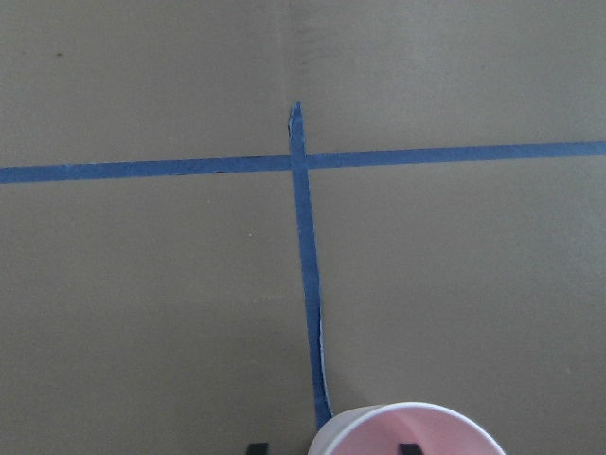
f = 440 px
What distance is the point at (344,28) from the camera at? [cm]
30.0

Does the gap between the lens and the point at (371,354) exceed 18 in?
No.

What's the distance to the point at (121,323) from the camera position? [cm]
23.4

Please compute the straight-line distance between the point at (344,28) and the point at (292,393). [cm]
23.6

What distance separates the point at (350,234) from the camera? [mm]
260

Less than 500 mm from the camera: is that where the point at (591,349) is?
Yes.

